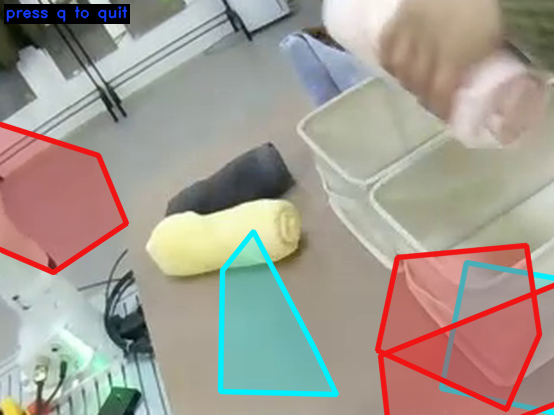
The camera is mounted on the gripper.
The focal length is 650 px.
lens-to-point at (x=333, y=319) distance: 0.780 m
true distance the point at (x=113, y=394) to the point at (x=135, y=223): 0.323 m
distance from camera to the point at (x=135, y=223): 1.192 m
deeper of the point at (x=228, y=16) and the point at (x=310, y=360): the point at (x=228, y=16)
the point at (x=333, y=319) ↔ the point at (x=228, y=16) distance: 4.050 m
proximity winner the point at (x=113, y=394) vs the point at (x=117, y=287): the point at (x=113, y=394)
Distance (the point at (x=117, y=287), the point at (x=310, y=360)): 0.617 m
